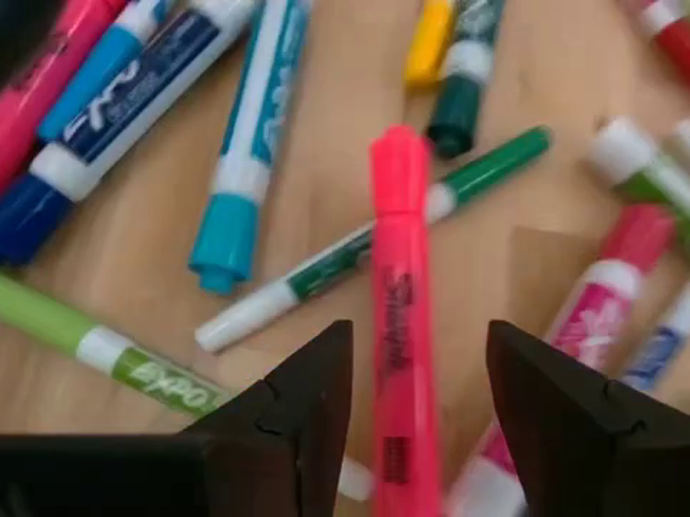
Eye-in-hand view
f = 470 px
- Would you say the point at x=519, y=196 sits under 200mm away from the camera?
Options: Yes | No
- Yes
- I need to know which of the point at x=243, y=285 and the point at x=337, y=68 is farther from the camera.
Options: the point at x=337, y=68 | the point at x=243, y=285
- the point at x=337, y=68
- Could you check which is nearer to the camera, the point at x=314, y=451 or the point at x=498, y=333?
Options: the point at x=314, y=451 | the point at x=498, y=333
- the point at x=314, y=451
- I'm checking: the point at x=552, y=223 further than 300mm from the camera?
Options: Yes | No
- No
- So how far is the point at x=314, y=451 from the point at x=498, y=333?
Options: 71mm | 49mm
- 49mm
